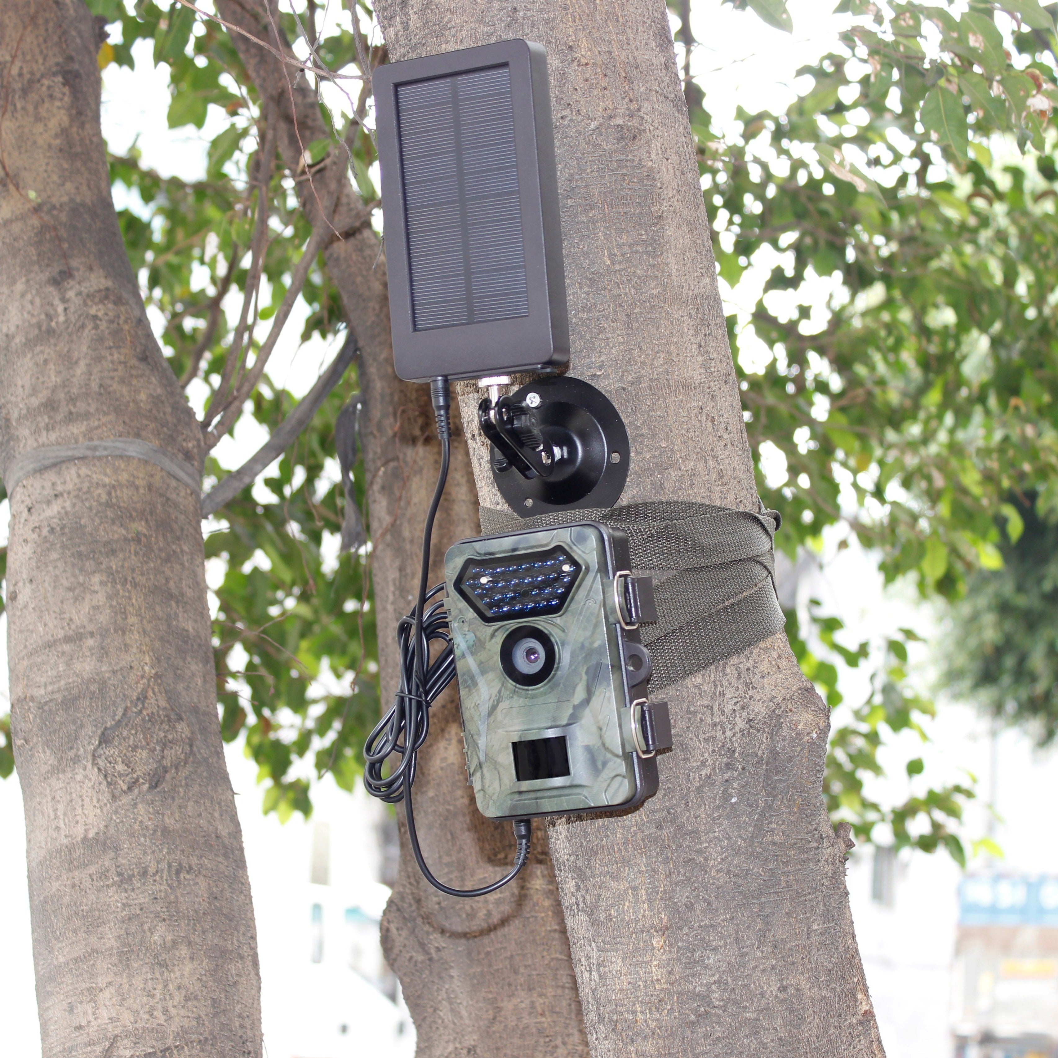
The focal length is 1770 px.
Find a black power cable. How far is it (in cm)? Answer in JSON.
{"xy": [423, 687], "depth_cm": 80.8}
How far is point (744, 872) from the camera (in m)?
0.783
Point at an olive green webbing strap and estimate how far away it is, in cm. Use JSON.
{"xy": [688, 577], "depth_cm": 78.5}
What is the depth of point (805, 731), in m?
0.794
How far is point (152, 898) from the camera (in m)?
0.988
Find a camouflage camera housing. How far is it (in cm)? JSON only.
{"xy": [553, 672], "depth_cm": 75.4}
